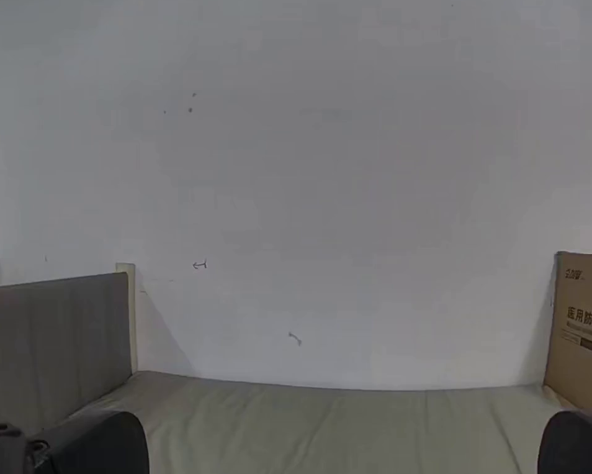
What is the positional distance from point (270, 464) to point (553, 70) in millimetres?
1621

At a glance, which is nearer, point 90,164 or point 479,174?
point 479,174

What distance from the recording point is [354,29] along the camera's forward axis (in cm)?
114.8

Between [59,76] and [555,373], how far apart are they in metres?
2.38

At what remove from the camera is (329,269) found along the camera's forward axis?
1.13 m

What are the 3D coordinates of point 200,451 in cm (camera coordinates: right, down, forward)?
(-23.0, 47.6, 68.8)

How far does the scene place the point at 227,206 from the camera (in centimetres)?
117.9

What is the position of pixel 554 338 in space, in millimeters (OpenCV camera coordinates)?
(924, 365, 1005)

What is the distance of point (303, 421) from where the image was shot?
2.817 ft

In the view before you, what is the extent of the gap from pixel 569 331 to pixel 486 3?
51.33 inches

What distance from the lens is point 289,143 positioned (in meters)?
1.16

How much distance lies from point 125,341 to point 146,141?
2.343 ft

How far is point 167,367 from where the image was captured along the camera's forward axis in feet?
3.90

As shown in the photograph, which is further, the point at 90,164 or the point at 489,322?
the point at 90,164

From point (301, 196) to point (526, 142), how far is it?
0.84 m

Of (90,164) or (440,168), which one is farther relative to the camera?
(90,164)

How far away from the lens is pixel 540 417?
75.4 cm

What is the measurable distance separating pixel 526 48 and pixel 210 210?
4.456 feet

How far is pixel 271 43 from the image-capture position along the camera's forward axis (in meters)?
1.18

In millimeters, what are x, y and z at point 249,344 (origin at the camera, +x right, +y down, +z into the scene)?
(-164, 361, 1156)

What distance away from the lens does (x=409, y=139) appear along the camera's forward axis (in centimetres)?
111.5
